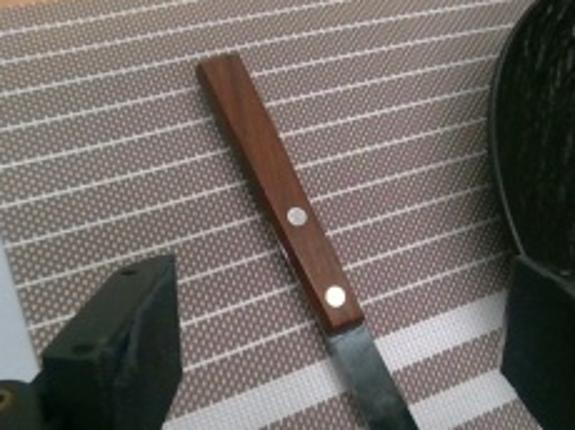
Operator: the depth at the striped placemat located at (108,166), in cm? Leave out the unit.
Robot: 17.2
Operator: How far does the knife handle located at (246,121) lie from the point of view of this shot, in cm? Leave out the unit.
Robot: 17.4
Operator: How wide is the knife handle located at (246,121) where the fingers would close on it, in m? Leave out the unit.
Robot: 0.014
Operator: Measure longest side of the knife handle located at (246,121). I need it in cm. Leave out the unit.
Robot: 9.9
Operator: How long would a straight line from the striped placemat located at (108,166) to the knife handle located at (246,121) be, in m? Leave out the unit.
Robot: 0.046
